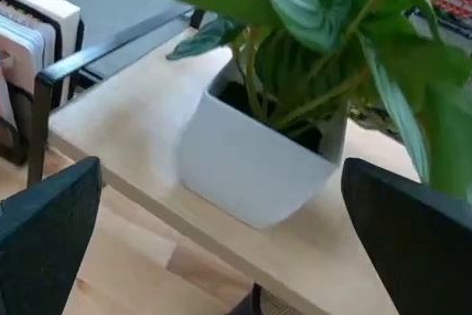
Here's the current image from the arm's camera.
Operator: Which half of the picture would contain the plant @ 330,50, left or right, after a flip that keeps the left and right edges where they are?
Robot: right
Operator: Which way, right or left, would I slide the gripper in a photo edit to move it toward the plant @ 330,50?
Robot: right
